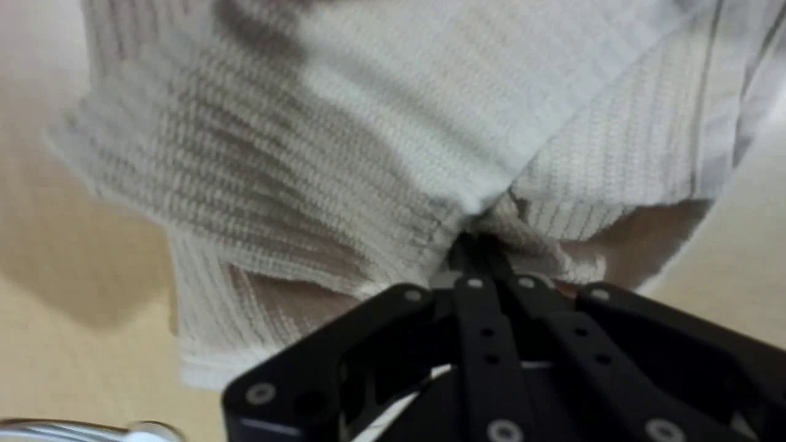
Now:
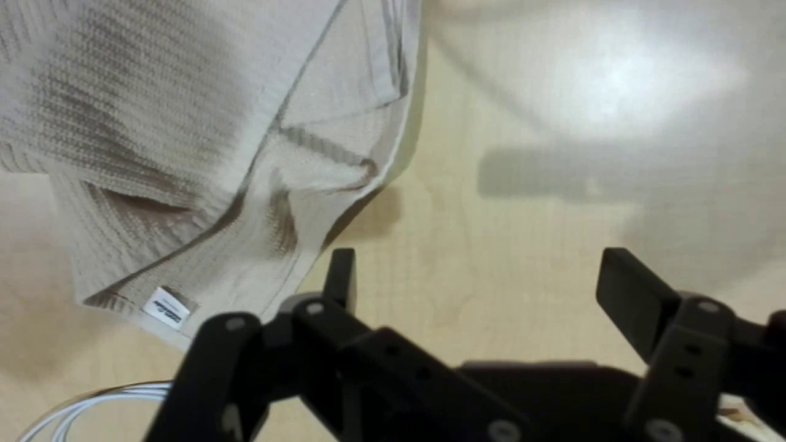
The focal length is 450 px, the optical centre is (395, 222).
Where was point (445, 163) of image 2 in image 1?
hidden
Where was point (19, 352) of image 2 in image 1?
out of view
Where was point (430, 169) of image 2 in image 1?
hidden
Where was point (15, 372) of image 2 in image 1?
out of view
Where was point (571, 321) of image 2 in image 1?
out of view
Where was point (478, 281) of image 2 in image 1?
hidden
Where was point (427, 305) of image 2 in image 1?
hidden
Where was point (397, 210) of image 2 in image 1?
hidden
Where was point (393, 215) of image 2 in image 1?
hidden
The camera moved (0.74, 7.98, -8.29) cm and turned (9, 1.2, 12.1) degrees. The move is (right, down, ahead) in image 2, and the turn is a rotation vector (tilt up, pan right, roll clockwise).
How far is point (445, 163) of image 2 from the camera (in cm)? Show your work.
In image 1: hidden, so can't triangulate
Depth by eye ≈ 26.6 cm
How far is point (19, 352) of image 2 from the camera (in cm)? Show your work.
In image 1: out of view, so can't triangulate
Depth by eye ≈ 29.1 cm
